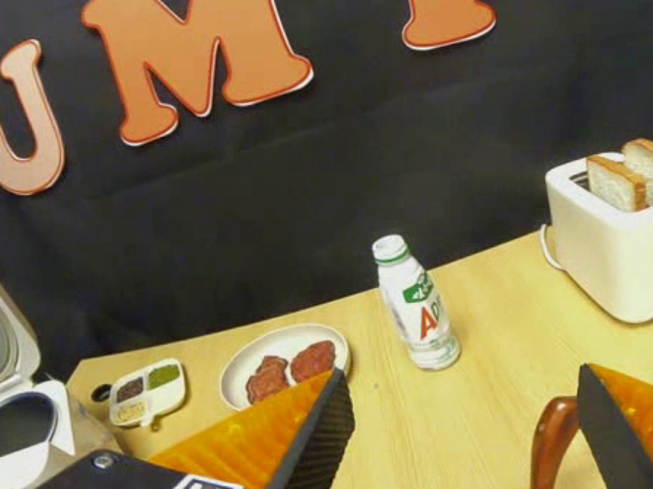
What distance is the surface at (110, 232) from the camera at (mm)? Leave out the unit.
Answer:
871
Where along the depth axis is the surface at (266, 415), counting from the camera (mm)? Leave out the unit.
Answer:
127
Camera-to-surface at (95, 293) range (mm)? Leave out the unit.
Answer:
949
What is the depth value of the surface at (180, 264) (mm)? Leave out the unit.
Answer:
893
